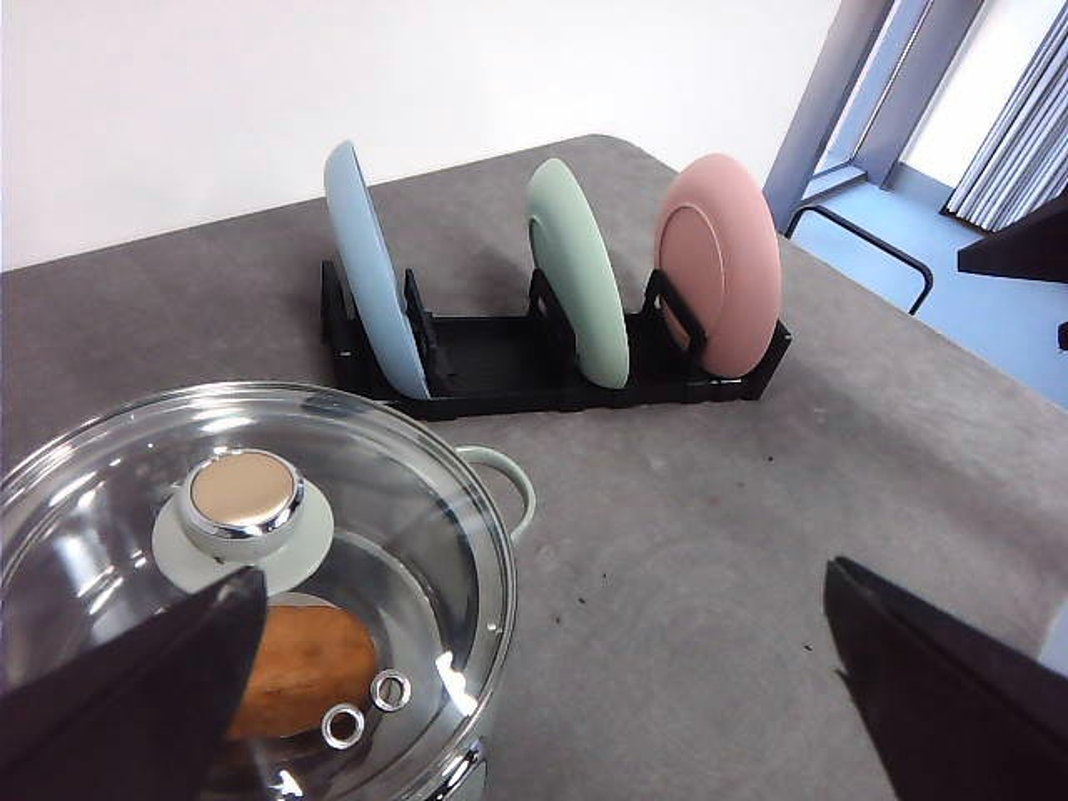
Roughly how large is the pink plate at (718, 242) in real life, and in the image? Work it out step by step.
Real size ≈ 17.3 cm
Edges: (682, 172), (765, 351)
Apparent size = √((765 - 682)² + (351 - 172)²) = 197 px
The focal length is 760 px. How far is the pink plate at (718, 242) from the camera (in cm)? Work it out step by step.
Distance from the camera = focal length · real size / apparent size = 760 · 17.3 / 197 = 66.7 cm
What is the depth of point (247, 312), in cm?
68.3
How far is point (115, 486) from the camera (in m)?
0.384
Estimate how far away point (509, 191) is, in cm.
96.2
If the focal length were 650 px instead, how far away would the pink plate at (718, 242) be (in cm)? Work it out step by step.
Distance from the camera = focal length · real size / apparent size = 650 · 17.3 / 197 = 57.1 cm
